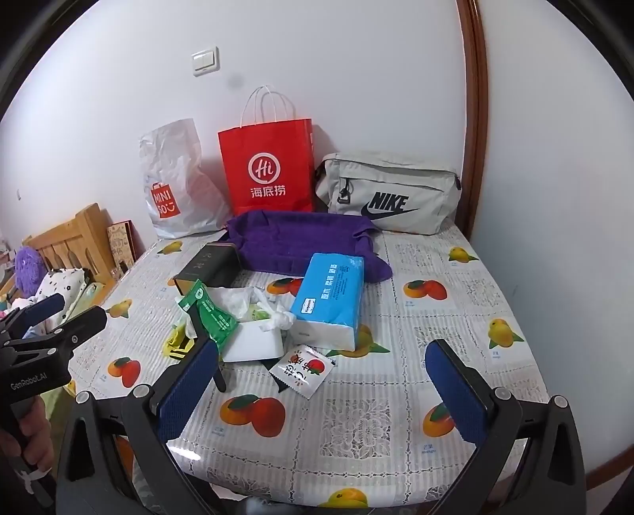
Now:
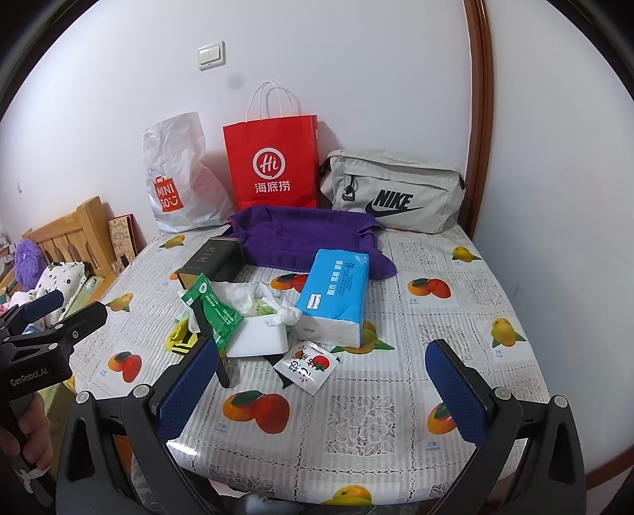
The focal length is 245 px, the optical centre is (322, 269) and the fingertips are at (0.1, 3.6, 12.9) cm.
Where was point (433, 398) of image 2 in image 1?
[429, 400]
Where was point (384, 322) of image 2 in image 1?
[379, 325]
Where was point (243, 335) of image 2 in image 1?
[238, 340]
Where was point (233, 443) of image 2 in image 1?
[230, 446]
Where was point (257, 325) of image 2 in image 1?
[252, 330]
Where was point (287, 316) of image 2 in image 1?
[281, 321]
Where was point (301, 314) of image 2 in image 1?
[295, 318]
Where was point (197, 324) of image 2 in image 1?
[193, 329]
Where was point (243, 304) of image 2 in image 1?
[238, 310]
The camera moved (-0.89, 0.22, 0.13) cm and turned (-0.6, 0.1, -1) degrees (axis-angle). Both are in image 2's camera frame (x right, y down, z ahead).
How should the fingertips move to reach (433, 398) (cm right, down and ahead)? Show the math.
Match in image 1: (429, 400)
Lens distortion: too large to triangulate
Depth by eye ≈ 24.8 cm
Right of the camera ≈ 13.7 cm
Down from the camera ≈ 15.9 cm
From the fingertips = (right, down, depth) − fingertips = (13.7, 15.9, 24.8) − (0.1, 3.6, 12.9) = (13.6, 12.3, 11.9) cm
Would the fingertips close on that exact spot? no
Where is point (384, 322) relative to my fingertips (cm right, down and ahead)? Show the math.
Match in image 1: (379, 325)
Lens distortion: small
Without the rotation = (379, 325) rotated by (0.6, -0.1, 1) degrees = (377, 323)
Shift in x = 377 − 384 = -7 px, too small to triangulate
Depth by eye ≈ 36.0 cm
Right of the camera ≈ 9.5 cm
Down from the camera ≈ 8.1 cm
From the fingertips = (right, down, depth) − fingertips = (9.5, 8.1, 36.0) − (0.1, 3.6, 12.9) = (9.4, 4.5, 23.1) cm
Would the fingertips close on that exact spot? no
